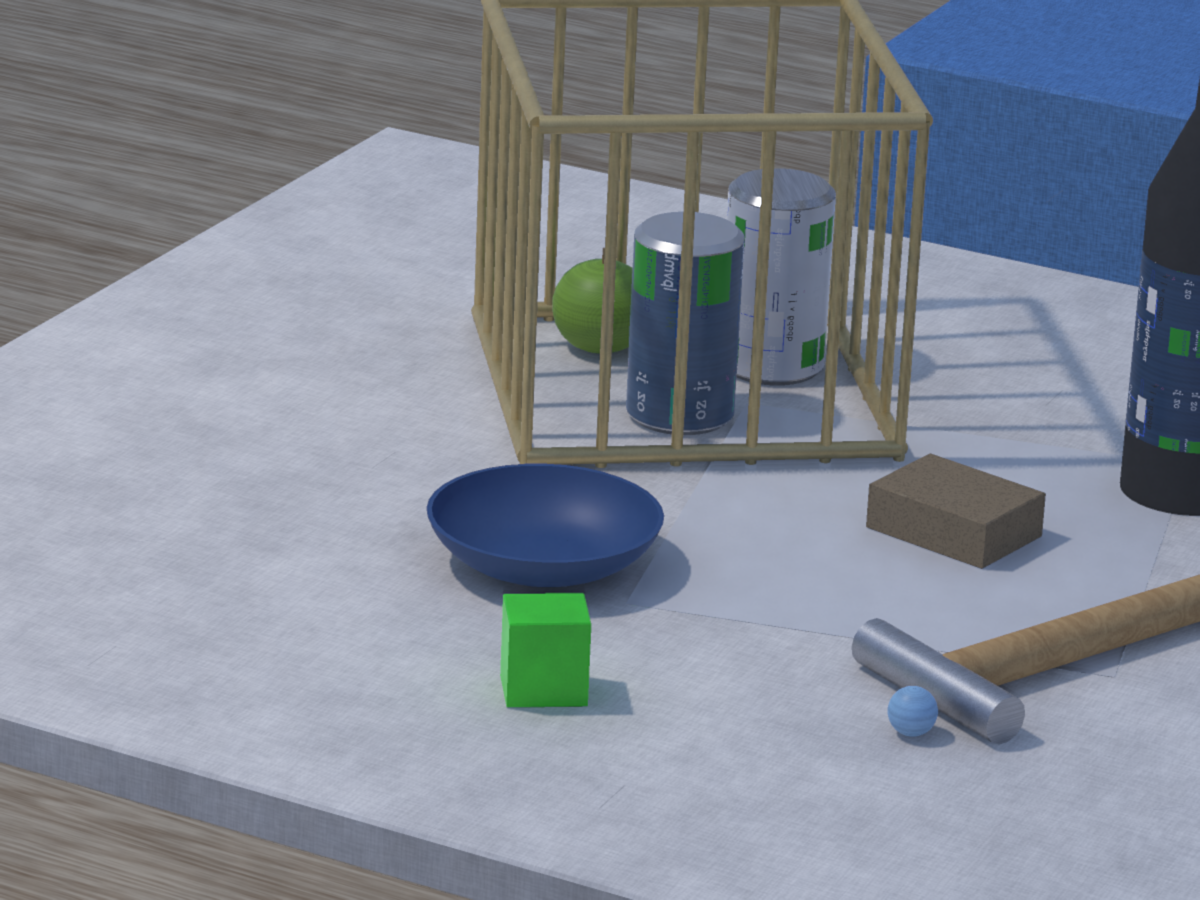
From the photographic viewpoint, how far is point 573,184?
3.03 meters

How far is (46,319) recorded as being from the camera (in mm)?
4401

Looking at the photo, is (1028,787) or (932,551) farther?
(932,551)

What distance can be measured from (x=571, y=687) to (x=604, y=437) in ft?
1.02

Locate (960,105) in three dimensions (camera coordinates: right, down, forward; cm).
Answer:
(35.0, -33.5, 425.1)

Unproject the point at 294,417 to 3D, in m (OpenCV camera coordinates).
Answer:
(-0.184, -0.020, 2.639)

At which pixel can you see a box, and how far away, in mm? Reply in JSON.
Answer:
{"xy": [955, 510], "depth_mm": 2483}

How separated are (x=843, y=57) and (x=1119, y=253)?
1516 millimetres

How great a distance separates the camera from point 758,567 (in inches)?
97.25

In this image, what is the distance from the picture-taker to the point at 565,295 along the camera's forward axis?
2.73 metres

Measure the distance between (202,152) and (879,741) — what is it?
2.70 meters

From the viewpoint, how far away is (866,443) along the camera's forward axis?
260.8 cm

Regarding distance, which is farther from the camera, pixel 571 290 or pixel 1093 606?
pixel 571 290

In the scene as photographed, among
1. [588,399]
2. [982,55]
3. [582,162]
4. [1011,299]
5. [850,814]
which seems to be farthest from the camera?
[582,162]

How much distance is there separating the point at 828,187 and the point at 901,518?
275 mm

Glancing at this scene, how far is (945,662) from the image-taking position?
2310 mm

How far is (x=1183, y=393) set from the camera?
2.53m

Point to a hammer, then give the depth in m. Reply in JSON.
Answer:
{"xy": [1019, 654], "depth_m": 2.337}

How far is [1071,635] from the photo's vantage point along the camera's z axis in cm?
235.9
